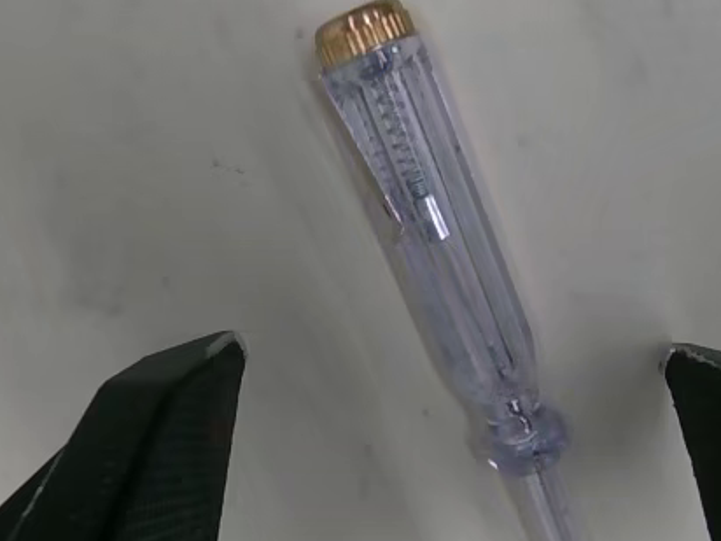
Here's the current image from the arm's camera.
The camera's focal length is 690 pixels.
Using depth, how far is the spot at pixel (506, 252) from the table at (109, 147) in inches? Format: JSON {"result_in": 2.2}
How far from the camera would you say the spot at pixel (588, 265) is in inches? Format: JSON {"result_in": 3.7}
From where this photo was taken, how far away is the table at (109, 147) in inches? Format: JSON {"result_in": 3.8}
please estimate depth for the spot at pixel (499, 203)
In inches, please. Format: JSON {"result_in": 3.7}
I want to know how far the spot at pixel (235, 317) is from the spot at pixel (485, 153). In inches, please. Format: JSON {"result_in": 1.7}
Let me know the depth of the spot at pixel (506, 252). In inches, please. Format: JSON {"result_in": 3.7}
How far does the spot at pixel (216, 424) lie from the point of view of this shot in inches? Format: JSON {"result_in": 3.6}
